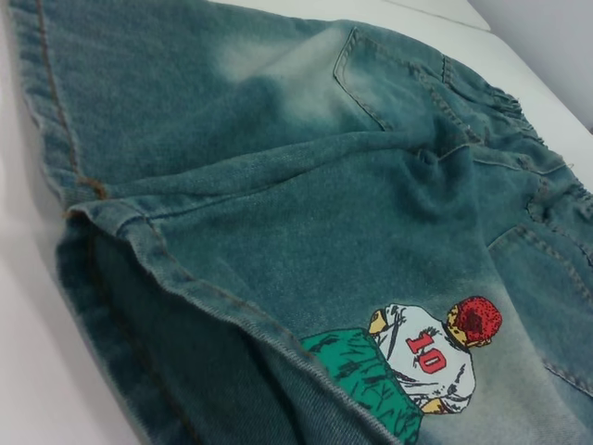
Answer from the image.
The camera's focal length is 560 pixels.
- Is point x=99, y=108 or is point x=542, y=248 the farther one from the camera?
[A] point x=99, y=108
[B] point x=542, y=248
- [B] point x=542, y=248
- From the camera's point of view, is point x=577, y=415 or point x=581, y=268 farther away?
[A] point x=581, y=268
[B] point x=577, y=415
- [A] point x=581, y=268
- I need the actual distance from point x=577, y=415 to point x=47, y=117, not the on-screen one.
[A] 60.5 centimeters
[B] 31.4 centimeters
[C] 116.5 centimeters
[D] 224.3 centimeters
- [B] 31.4 centimeters
